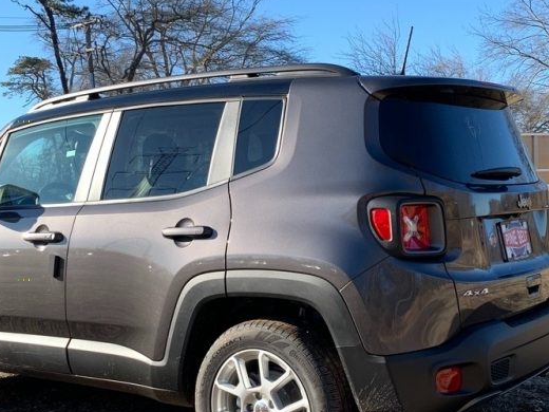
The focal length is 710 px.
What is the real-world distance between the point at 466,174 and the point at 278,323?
1.09 m

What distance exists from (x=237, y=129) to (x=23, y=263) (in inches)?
58.0

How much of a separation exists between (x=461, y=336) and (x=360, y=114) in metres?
1.05

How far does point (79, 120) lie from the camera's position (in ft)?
13.5

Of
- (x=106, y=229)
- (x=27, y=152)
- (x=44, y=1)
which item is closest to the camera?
(x=106, y=229)

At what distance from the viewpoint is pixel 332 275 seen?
9.61 feet

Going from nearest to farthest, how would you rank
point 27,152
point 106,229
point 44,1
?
1. point 106,229
2. point 27,152
3. point 44,1

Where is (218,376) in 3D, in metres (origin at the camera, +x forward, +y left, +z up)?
(3.24, 0.26, -0.79)

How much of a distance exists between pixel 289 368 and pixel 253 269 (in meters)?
0.45

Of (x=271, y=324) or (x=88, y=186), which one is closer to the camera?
(x=271, y=324)

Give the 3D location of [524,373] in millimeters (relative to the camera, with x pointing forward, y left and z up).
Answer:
(3270, -1128, -759)

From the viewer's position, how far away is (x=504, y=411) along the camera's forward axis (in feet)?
14.7

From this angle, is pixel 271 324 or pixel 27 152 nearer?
pixel 271 324

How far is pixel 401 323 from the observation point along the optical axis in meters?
2.87

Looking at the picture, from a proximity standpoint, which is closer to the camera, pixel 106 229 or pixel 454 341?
pixel 454 341

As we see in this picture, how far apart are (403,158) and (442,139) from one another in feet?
0.99

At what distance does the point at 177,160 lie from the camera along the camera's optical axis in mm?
3599

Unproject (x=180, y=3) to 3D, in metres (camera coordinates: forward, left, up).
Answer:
(37.32, 4.98, 10.62)

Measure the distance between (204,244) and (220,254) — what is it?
11cm

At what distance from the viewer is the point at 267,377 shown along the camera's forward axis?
3152 mm

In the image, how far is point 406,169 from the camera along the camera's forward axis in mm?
3073

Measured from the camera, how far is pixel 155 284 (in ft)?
11.1

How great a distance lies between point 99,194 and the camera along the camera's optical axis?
381 centimetres
